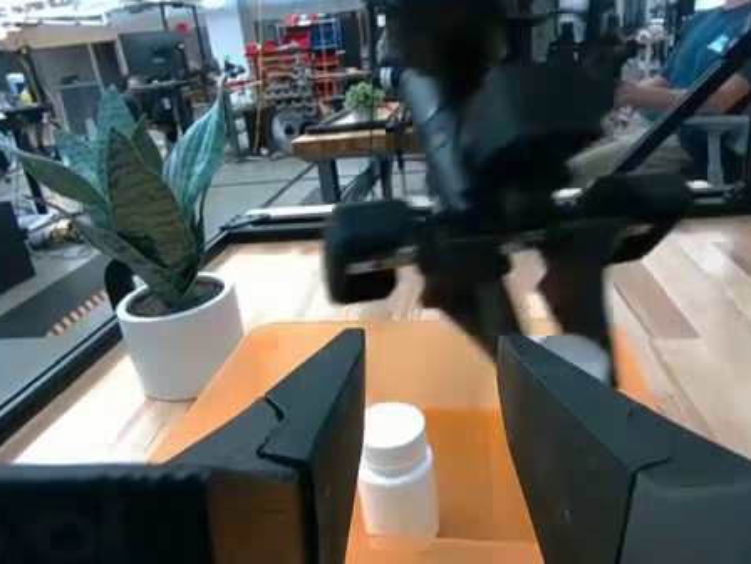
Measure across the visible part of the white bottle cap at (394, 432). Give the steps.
Physical size: about 3.5 cm
Edge pixels: (394, 403), (394, 469)
Size in the image = 469 - 403 = 66 px
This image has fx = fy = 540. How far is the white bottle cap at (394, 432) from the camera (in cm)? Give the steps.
Distance from the camera = focal length * physical size / size in the image = 540 * 3.5 / 66 = 28.6 cm
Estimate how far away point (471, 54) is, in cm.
26.6
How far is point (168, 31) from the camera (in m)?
4.626
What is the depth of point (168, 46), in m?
4.652
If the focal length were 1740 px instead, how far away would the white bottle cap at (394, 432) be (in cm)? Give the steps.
Distance from the camera = focal length * physical size / size in the image = 1740 * 3.5 / 66 = 92.3 cm
